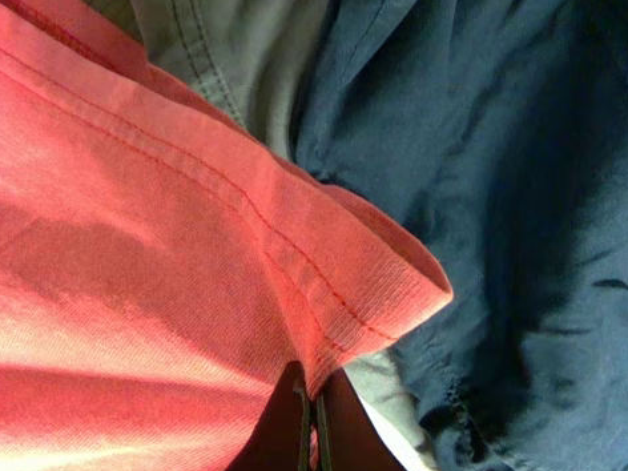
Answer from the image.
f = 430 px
Check whether the distance from the camera to the point at <619, 225> exceeds 10 centimetres.
yes
Compared with the point at <125, 169>, is the navy-blue garment located at <554, 197> closer to the camera?
no
Distance from camera to the point at <411, 208> minus distance to the point at <68, 274>: what is it, in centimetres?
3.5 centimetres
Please tell me the depth of the point at <140, 162> as seen from the camera. I need it in centimetres.
14.4 centimetres
